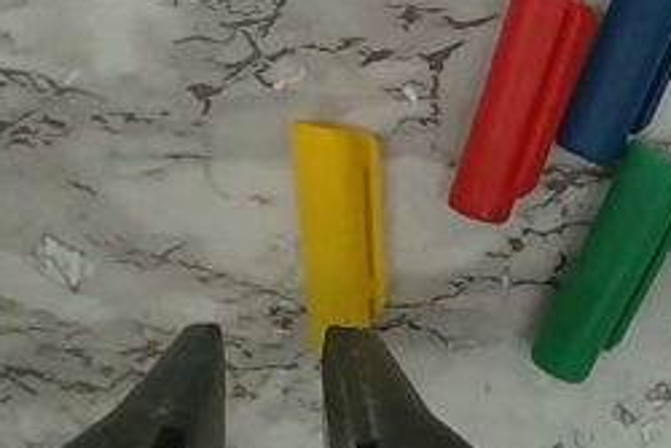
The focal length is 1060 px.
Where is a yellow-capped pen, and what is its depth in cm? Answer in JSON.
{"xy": [339, 194], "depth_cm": 18.3}
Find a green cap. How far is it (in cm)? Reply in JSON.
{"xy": [650, 197], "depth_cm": 17.1}
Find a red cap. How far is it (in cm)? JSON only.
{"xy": [543, 41], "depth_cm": 16.6}
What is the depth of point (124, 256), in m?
0.20
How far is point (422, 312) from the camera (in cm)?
19.1
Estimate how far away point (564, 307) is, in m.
0.18
